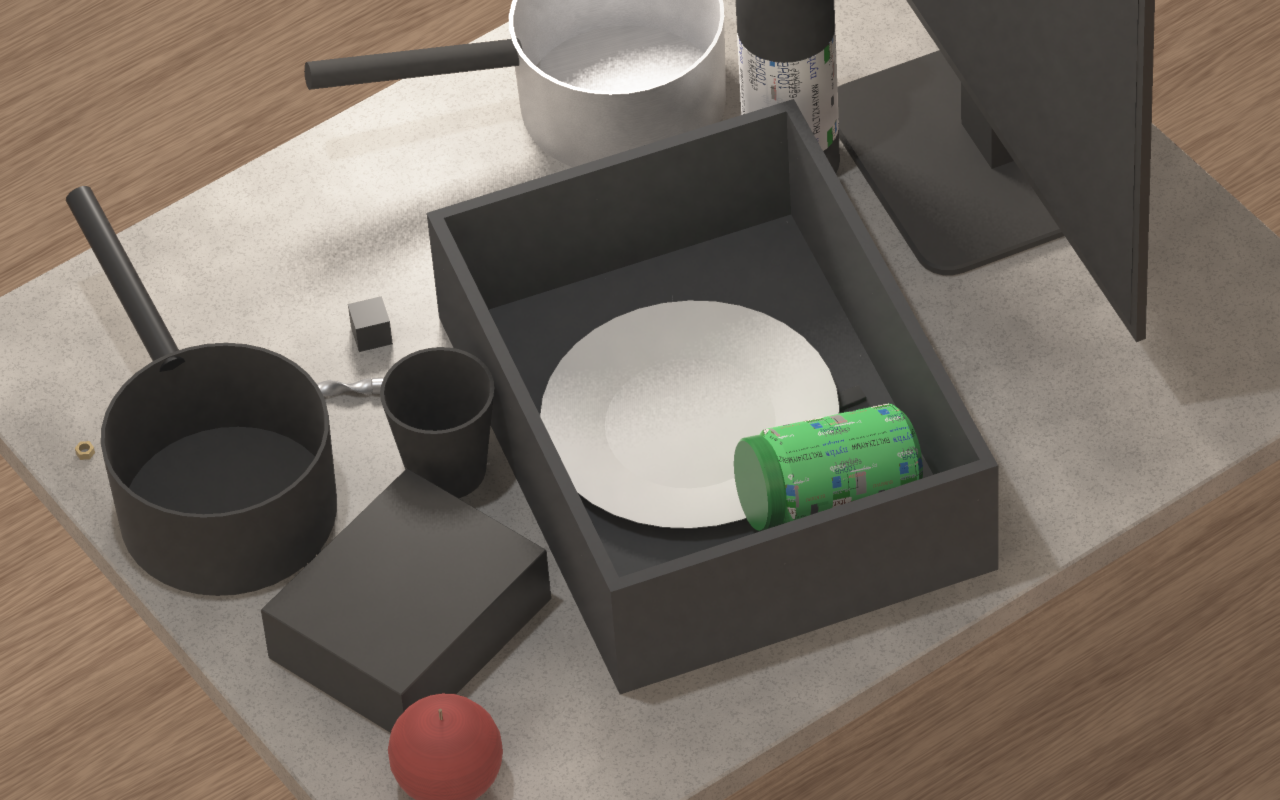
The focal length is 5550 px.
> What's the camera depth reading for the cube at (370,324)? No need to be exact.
4.3 metres
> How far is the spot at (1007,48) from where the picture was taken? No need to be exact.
4.2 metres
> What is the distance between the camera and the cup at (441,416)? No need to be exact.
4.2 metres
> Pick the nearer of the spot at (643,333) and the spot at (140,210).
the spot at (643,333)
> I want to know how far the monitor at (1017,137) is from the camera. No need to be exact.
4.2 metres
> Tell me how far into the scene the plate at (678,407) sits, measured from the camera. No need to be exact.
4.2 metres
